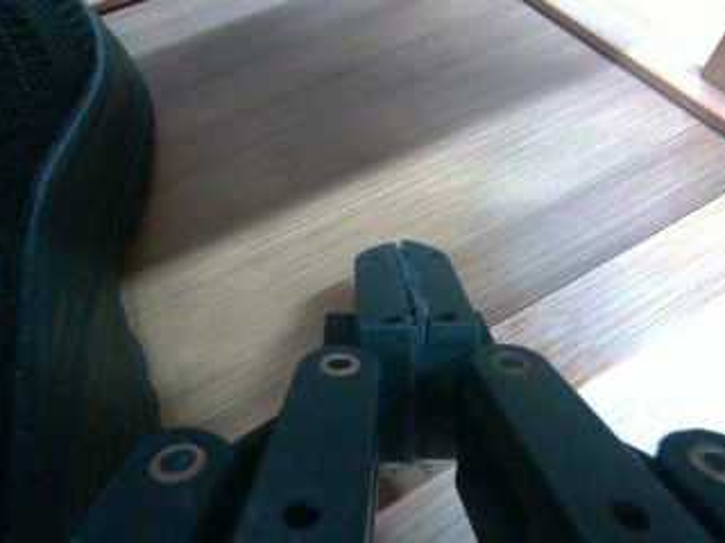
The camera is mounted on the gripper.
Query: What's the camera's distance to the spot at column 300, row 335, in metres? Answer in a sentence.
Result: The spot at column 300, row 335 is at a depth of 0.116 metres.
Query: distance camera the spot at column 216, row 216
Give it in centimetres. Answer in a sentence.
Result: Relative to the camera, the spot at column 216, row 216 sits at a depth of 13.7 centimetres.
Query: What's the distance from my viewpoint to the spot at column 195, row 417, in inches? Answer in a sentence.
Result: The spot at column 195, row 417 has a depth from the camera of 4.2 inches.
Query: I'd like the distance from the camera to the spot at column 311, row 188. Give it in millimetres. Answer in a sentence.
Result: The spot at column 311, row 188 lies at roughly 140 millimetres from the camera.
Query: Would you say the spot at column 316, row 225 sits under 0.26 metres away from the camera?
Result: yep
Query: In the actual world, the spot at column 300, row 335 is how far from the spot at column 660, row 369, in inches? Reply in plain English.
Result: Straight-line distance, the spot at column 300, row 335 to the spot at column 660, row 369: 3.2 inches.
